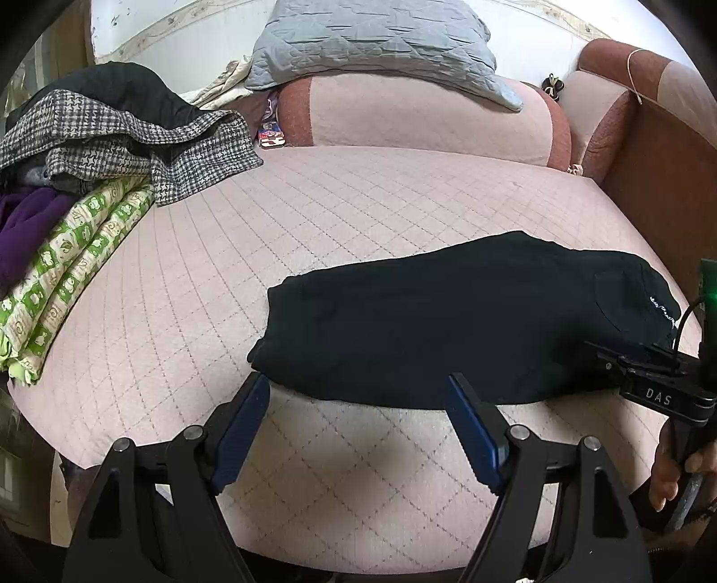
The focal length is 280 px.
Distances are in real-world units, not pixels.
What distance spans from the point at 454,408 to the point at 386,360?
120 mm

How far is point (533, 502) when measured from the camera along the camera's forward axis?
0.137 feet

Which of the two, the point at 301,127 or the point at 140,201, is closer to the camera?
the point at 140,201

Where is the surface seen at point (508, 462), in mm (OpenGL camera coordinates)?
(44, -47, -61)

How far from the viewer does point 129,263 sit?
31.6cm

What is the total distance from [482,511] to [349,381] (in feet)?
0.479

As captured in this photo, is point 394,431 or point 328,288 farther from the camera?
point 328,288

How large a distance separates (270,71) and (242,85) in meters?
0.079

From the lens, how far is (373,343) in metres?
0.225

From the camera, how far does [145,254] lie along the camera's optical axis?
328mm

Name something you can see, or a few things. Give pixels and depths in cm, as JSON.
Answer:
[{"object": "black pants", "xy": [448, 323], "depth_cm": 23.7}, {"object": "quilted pink mattress", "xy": [314, 215], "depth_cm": 36.7}]

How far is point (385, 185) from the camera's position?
0.421 m

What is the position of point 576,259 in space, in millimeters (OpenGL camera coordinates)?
(283, 53, -267)

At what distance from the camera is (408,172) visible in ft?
1.495

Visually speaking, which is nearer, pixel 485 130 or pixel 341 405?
pixel 341 405

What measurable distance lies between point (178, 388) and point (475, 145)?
0.734 m

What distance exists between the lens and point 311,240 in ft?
1.087

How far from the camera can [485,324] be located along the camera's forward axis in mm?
235
